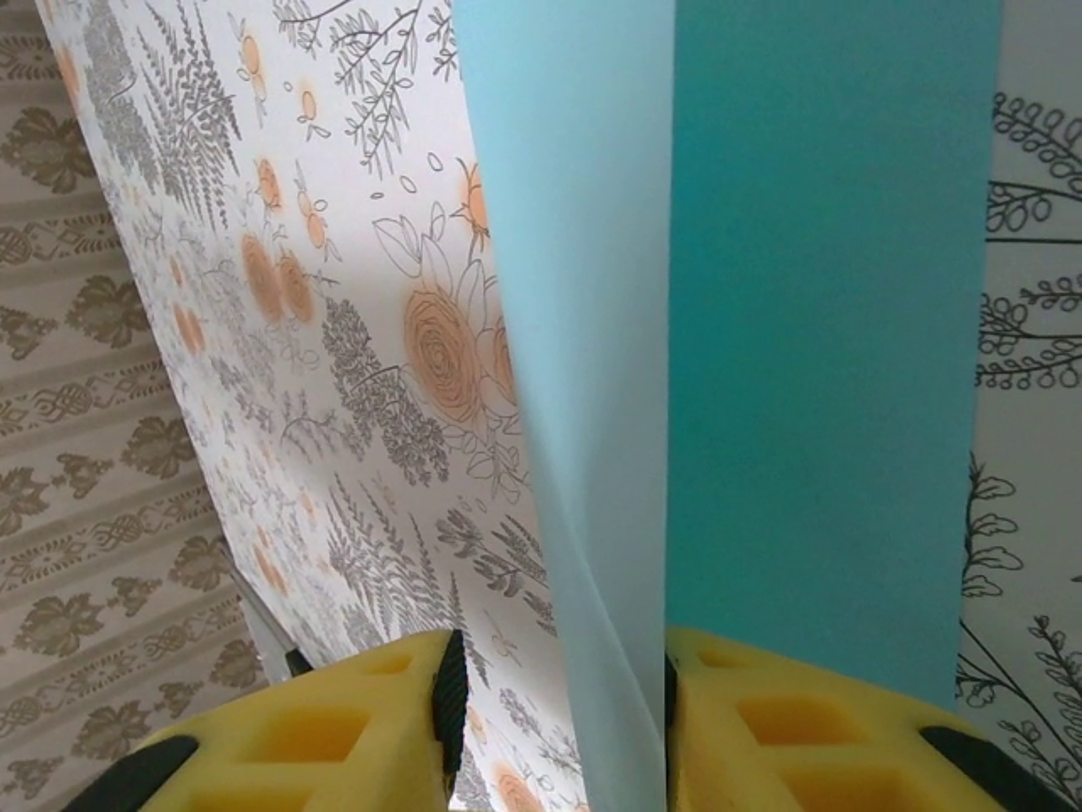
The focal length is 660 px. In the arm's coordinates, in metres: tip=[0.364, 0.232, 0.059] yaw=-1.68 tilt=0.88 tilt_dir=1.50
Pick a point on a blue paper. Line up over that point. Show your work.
Blue paper: pixel (832, 161)
Spot straight below the gripper: (750, 523)
Offset right in the picture ≈ 0.005 m
Offset up in the picture ≈ 0.063 m
Picture right, in the arm's axes = (cos(yaw), sin(yaw)) = (cos(-1.68), sin(-1.68)) = (-0.109, -0.994)
Picture up, in the arm's axes = (-sin(yaw), cos(yaw)) = (0.994, -0.109)
Move = offset right * picture right + offset up * picture up = 0.005 * (-0.109, -0.994) + 0.063 * (0.994, -0.109) = (0.062, -0.012) m
Goal = tip + move = (0.364, 0.232) + (0.062, -0.012) = (0.426, 0.220) m
Distance to move = sqrt(0.062^2 + (-0.012)^2) = 0.063 m
Already lined up (within 0.02 m)? 0.063 >= 0.02, so no
